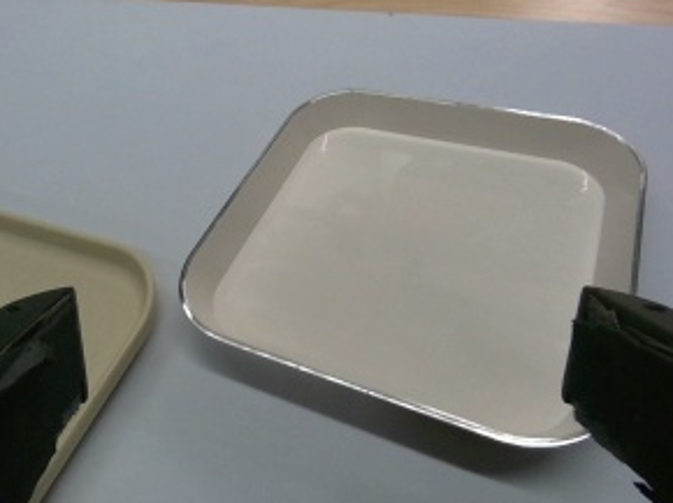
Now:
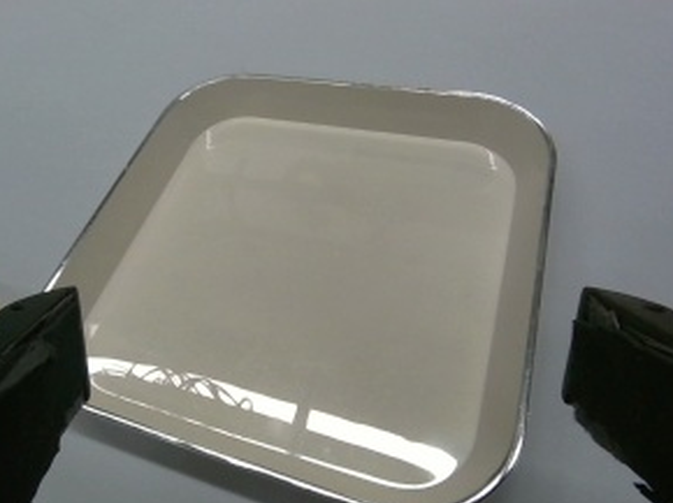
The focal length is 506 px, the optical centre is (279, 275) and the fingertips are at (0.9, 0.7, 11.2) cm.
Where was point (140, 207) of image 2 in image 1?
[266, 194]
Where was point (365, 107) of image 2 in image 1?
[469, 125]
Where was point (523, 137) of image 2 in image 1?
[614, 159]
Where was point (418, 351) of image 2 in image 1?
[512, 324]
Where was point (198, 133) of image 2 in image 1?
[314, 137]
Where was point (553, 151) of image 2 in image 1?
[644, 172]
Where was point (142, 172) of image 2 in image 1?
[270, 164]
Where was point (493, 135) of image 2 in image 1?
[585, 156]
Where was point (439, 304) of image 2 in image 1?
[533, 292]
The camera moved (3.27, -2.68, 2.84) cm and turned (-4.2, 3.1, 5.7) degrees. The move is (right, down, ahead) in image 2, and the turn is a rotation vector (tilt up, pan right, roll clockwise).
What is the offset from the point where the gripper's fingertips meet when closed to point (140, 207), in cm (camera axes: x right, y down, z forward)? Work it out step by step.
Match in image 1: (266, 194)
Lens distortion: small
With the camera's turn undone = (266, 194) rotated by (4.2, -3.1, -5.7) degrees = (228, 158)
Disparity in x = 228 - 140 = 88 px
Pixels from centre = 228 - 279 = -51 px
Depth = (focal length * move right - pixels from centre * move ahead) / disparity = (506 * 3.27 - (-51) * 2.84) / 88 = (1654.62 - (-144.84)) / 88 = 1799.46 / 88 = 20.4 cm
Right of the camera = (x - centre x) * depth / focal length = (140 - 279) * 20.4 / 506 = -5.6 cm
Down from the camera = (y - centre y) * depth / focal length = (207 - 275) * 20.4 / 506 = -2.7 cm
Offset = (right, down, depth) - fingertips = (-5.6, -2.7, 20.4) - (0.9, 0.7, 11.2) = (-6.5, -3.4, 9.2) cm
Would closing now pinch that exact spot? no
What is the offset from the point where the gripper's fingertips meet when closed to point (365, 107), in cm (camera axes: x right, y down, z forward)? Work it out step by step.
Match in image 1: (469, 125)
Lens distortion: small
With the camera's turn undone = (469, 125) rotated by (4.2, -3.1, -5.7) degrees = (425, 70)
Disparity in x = 425 - 365 = 60 px
Pixels from centre = 425 - 279 = 146 px
Depth = (focal length * move right - pixels from centre * move ahead) / disparity = (506 * 3.27 - 146 * 2.84) / 60 = (1654.62 - 414.64) / 60 = 1239.98 / 60 = 20.7 cm
Right of the camera = (x - centre x) * depth / focal length = (365 - 279) * 20.7 / 506 = 3.5 cm
Down from the camera = (y - centre y) * depth / focal length = (107 - 275) * 20.7 / 506 = -6.9 cm
Offset = (right, down, depth) - fingertips = (3.5, -6.9, 20.7) - (0.9, 0.7, 11.2) = (2.6, -7.6, 9.5) cm
Would closing now pinch that exact spot? no
